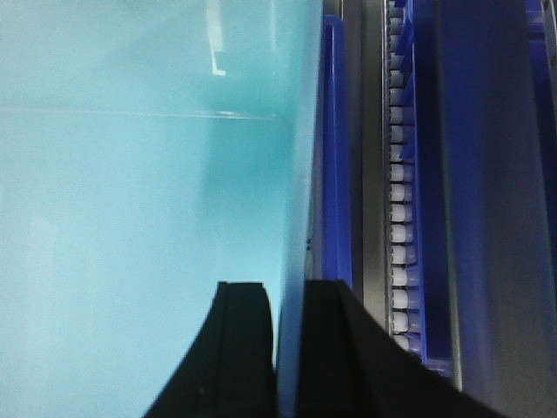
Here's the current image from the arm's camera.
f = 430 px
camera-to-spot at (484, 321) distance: 17 centimetres
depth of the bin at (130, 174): 22 centimetres
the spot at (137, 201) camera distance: 21 centimetres
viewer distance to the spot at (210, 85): 23 centimetres
